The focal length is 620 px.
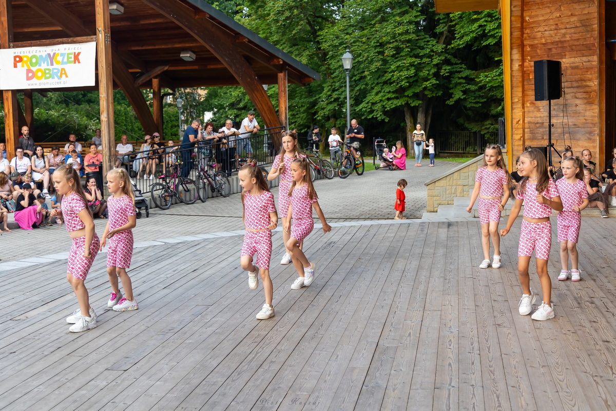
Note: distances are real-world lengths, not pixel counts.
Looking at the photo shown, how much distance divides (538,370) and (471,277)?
107 inches

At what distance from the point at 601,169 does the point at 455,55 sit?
21722 millimetres

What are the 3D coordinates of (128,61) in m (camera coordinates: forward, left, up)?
(20.39, 5.88, 4.70)

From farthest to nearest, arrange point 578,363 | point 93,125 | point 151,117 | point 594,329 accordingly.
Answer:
point 93,125 → point 151,117 → point 594,329 → point 578,363

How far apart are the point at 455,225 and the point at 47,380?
7714 mm

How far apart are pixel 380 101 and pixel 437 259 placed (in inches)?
977

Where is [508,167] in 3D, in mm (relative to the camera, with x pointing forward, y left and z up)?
(13766, -4435, 846)

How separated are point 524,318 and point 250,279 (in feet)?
7.76

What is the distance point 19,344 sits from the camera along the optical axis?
188 inches

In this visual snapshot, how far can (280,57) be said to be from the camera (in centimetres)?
1861

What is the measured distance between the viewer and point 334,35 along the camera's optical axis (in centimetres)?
3197

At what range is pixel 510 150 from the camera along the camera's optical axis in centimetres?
1331

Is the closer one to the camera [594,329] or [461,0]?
[594,329]

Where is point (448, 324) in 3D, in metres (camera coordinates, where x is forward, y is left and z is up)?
(4.98, -1.13, -0.95)

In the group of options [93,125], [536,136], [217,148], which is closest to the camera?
[536,136]

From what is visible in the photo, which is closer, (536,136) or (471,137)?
(536,136)

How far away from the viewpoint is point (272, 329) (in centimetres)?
501

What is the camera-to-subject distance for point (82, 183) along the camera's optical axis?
14727 millimetres

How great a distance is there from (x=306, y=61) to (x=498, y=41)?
32.9 feet

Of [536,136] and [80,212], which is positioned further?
[536,136]

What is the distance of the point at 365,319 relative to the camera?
520cm

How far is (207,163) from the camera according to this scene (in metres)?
16.2

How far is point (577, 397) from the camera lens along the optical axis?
11.5 ft
